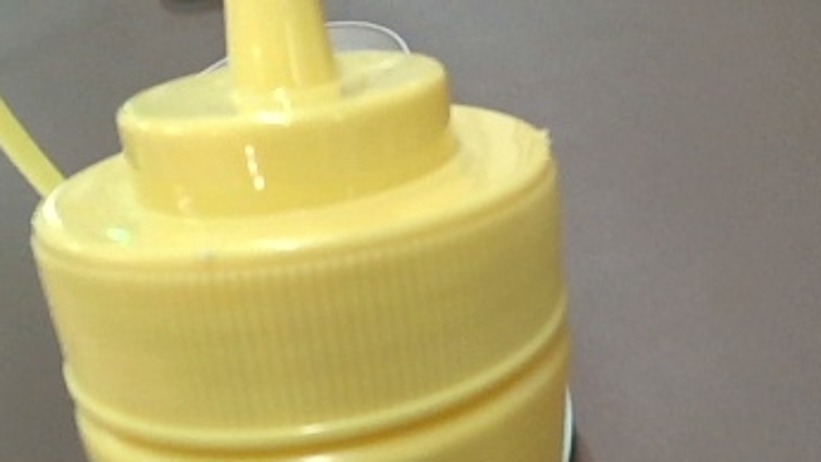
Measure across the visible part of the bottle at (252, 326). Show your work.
True span: about 5.1 cm
Edges: (55, 326), (565, 326)
Apparent span = 565 - 55 = 510 px
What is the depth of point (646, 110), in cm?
47.6
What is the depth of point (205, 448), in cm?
8.6
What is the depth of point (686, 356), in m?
0.358
